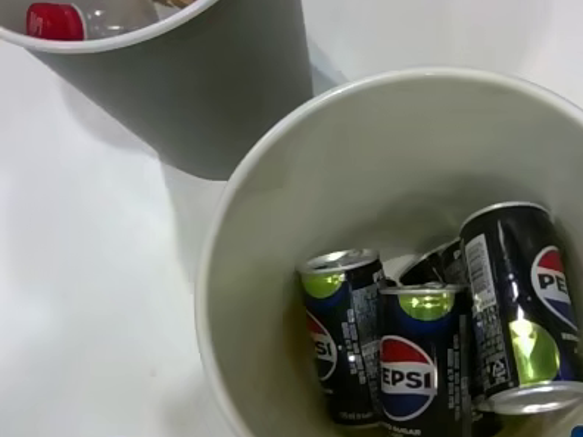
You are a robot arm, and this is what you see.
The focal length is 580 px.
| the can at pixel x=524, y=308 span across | 50 mm |
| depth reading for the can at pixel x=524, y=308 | 289 mm |
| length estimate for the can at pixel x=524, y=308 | 113 mm |
